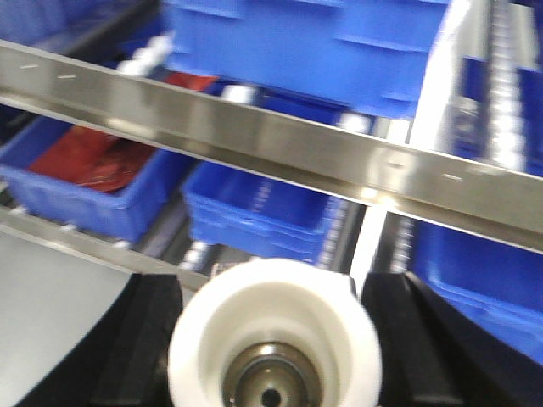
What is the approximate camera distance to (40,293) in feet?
3.689

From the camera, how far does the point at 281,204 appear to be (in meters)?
1.026

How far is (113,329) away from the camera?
8.6 cm

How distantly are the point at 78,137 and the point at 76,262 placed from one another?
15.97 inches

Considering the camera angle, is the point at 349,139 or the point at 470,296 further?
the point at 470,296

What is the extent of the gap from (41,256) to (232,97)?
1012mm

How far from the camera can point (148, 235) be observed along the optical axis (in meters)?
1.017

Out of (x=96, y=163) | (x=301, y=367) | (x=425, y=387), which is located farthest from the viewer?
(x=96, y=163)

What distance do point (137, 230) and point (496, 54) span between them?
0.797 m

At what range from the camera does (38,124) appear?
0.975 metres

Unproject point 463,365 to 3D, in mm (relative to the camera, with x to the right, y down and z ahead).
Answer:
(34, 32, 76)

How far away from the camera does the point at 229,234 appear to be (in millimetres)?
928

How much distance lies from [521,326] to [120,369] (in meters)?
0.902

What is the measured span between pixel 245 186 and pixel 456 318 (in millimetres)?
964

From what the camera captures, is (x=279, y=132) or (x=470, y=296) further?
(x=470, y=296)

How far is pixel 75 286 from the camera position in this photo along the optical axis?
3.830ft

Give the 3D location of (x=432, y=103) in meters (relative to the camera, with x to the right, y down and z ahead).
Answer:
(0.204, -0.109, 0.535)

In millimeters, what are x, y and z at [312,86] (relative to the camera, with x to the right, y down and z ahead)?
(50, -124, 506)

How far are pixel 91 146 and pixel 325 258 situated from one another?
632mm

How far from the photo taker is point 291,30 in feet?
1.505

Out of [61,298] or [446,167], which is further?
[61,298]

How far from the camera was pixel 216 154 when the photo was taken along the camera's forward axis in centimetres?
53.3

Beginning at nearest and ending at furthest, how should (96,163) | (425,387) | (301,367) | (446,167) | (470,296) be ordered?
1. (425,387)
2. (301,367)
3. (446,167)
4. (470,296)
5. (96,163)
